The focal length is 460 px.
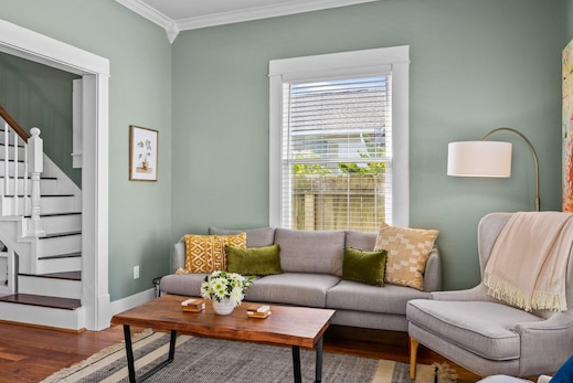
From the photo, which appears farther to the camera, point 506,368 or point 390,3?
point 390,3

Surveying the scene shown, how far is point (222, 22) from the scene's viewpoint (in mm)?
4628

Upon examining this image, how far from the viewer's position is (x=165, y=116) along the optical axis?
15.7ft

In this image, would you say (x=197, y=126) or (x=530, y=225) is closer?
(x=530, y=225)

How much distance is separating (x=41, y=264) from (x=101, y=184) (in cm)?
92

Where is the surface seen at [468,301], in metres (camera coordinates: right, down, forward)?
(1.16, 0.70, 3.02)

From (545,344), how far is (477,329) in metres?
0.32

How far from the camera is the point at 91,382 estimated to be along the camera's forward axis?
2.74m

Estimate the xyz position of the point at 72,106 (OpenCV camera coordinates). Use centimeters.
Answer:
(-225, -89, 473)

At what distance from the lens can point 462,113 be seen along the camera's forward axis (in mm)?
3927

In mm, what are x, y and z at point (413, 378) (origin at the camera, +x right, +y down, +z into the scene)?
(776, 1144, 2892)

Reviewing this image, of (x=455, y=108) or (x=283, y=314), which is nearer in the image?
(x=283, y=314)

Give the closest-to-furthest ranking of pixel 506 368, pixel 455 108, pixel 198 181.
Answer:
pixel 506 368 → pixel 455 108 → pixel 198 181

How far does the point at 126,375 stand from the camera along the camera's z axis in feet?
9.37

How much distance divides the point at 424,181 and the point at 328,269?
1.12 m

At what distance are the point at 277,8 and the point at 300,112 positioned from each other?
102 centimetres

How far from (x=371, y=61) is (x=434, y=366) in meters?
2.54

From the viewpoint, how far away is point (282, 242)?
13.8 feet

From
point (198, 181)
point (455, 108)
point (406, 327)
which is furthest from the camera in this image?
point (198, 181)

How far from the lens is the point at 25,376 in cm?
283

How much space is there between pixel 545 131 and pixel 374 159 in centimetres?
134

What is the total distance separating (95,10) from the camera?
3.82 meters

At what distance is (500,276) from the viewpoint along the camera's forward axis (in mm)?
2973
